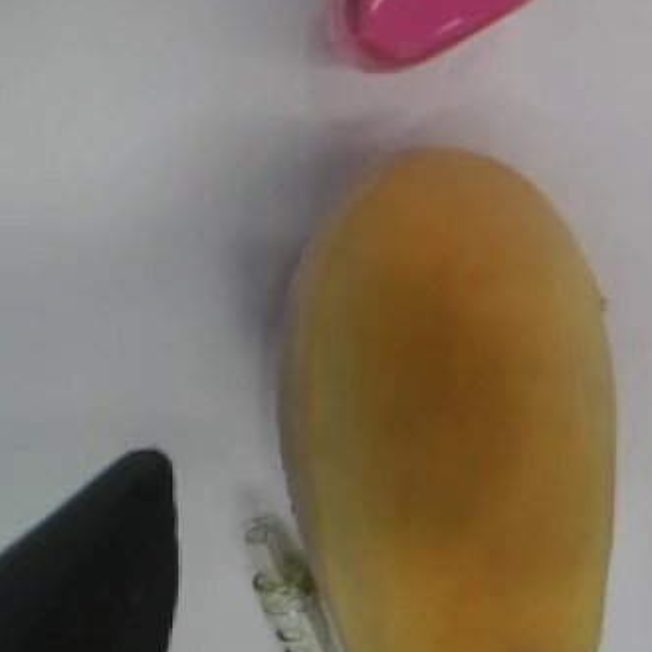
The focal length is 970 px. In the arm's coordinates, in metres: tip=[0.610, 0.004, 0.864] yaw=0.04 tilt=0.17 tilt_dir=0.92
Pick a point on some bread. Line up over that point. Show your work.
Bread: pixel (456, 454)
Spot straight below the gripper: (420, 417)
Gap right in the picture ~ 0.006 m
Gap up in the picture ~ -0.006 m
Picture right, in the arm's axes = (cos(yaw), sin(yaw)) = (cos(0.04), sin(0.04)) = (0.999, 0.040)
Picture up, in the arm's axes = (-sin(yaw), cos(yaw)) = (-0.040, 0.999)
Move = gap right * picture right + gap up * picture up = 0.006 * (0.999, 0.040) + (-0.006) * (-0.040, 0.999) = (0.006, -0.006) m
New position = tip + move = (0.610, 0.004) + (0.006, -0.006) = (0.616, -0.002) m
Distance to move = sqrt(0.006**2 + (-0.006)**2) = 0.008 m
Already lined up (within 0.02 m)? 0.008 < 0.02, so yes
